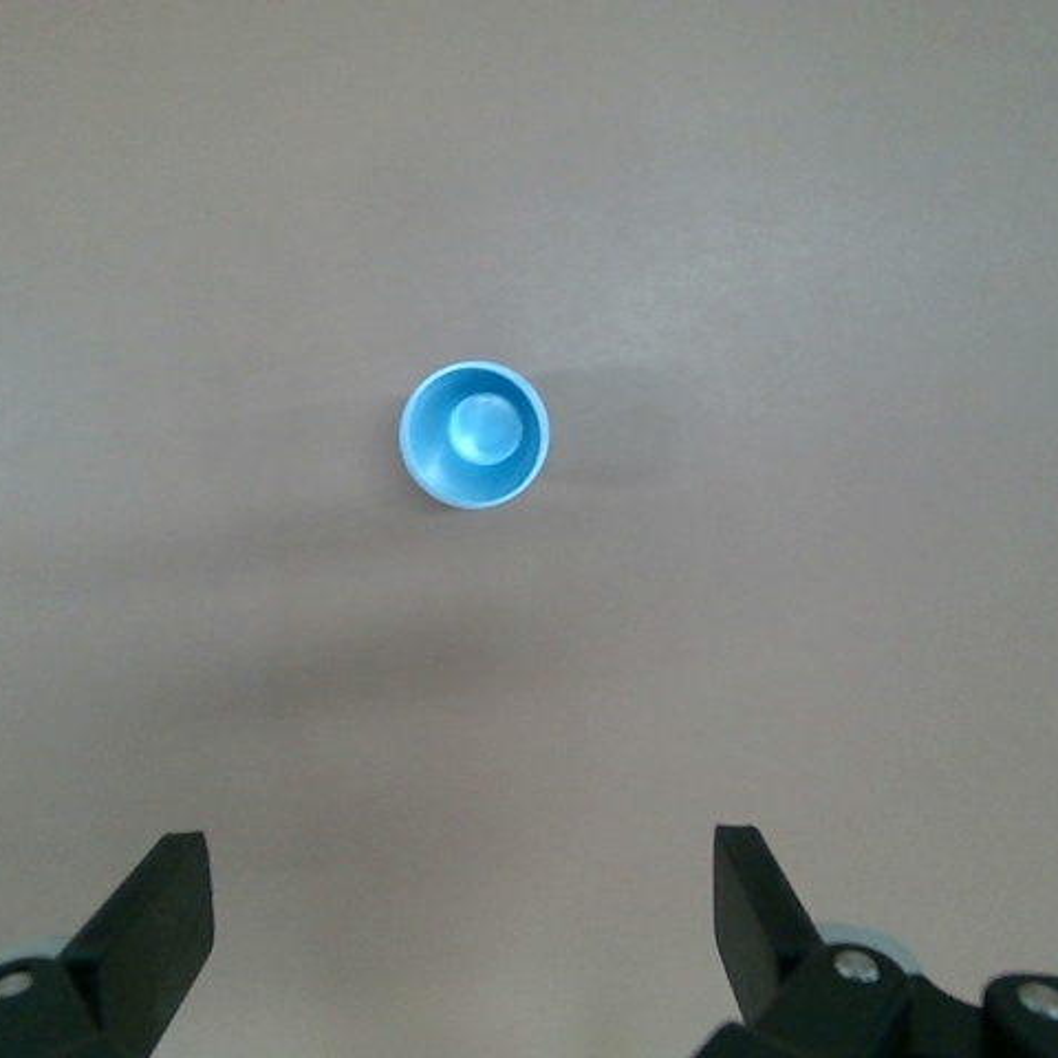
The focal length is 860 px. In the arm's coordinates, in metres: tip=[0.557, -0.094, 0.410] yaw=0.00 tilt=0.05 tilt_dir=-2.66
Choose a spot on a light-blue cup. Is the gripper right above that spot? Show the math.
Light-blue cup: at (472, 419)
Spot straight below the gripper: (525, 534)
Error right in the image ≈ -0.033 m
Error up in the image ≈ 0.077 m
Image right, in the arm's axes = (cos(yaw), sin(yaw)) = (cos(0.00), sin(0.00)) = (1.000, 0.000)
Image up, in the arm's axes = (-sin(yaw), cos(yaw)) = (0.000, 1.000)
Move = error right × image right + error up × image up = -0.033 × (1.000, 0.000) + 0.077 × (0.000, 1.000) = (-0.033, 0.077) m
New position = tip + move = (0.557, -0.094) + (-0.033, 0.077) = (0.524, -0.017) m
Distance to move = √((-0.033)² + 0.077²) = 0.084 m
Lined up (within 0.02 m)? 0.084 ≥ 0.02, so no
